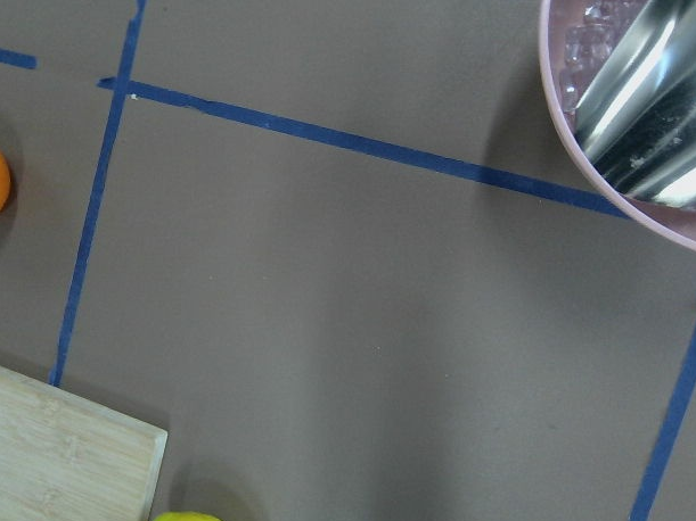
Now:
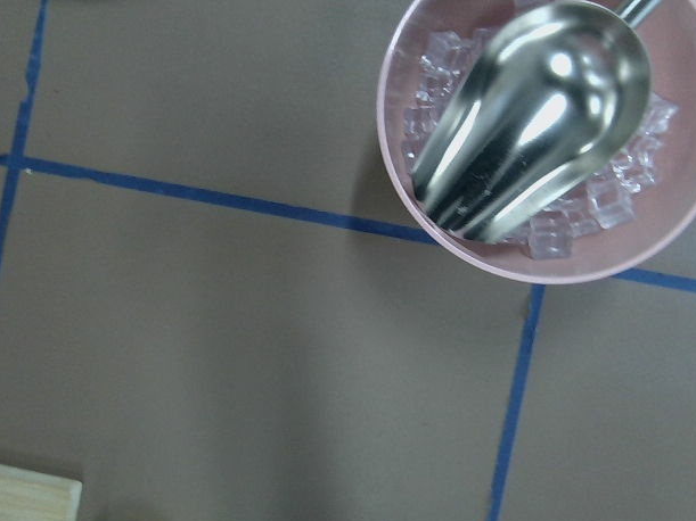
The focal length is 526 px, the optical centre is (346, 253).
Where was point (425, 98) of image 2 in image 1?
[596, 15]
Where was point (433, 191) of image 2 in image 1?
[601, 135]
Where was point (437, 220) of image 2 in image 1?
[604, 172]
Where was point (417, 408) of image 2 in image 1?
[543, 406]
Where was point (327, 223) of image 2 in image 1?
[453, 173]
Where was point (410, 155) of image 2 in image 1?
[570, 89]
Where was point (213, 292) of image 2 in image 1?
[315, 244]
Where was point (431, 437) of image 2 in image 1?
[557, 442]
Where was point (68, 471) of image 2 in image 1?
[155, 418]
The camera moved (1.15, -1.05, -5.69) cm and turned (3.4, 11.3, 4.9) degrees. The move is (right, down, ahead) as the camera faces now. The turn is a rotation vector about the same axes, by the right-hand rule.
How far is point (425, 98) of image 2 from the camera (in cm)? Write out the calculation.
Same point in image 1: (596, 15)
Lens distortion: small
With the camera's turn undone = (596, 15) rotated by (-3.4, -11.3, -4.9) degrees = (457, 51)
Shift in y = 51 - 98 = -47 px
Pixels from centre = 51 - 253 = -202 px
Depth = (focal length × move down - pixels from centre × move ahead) / shift = (526 × (-1.05) - (-202) × (-5.69)) / (-47) = (-552.3 - 1149.38) / (-47) = -1701.68 / (-47) = 36.2 cm
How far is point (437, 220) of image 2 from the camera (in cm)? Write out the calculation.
Same point in image 1: (604, 172)
Lens distortion: small
With the camera's turn undone = (604, 172) rotated by (-3.4, -11.3, -4.9) degrees = (478, 193)
Shift in x = 478 - 437 = 41 px
Pixels from centre = 478 - 346 = 132 px
Depth = (focal length × move right - pixels from centre × move ahead) / shift = (526 × 1.15 - 132 × (-5.69)) / 41 = (604.9 - (-751.08)) / 41 = 1355.98 / 41 = 33.1 cm
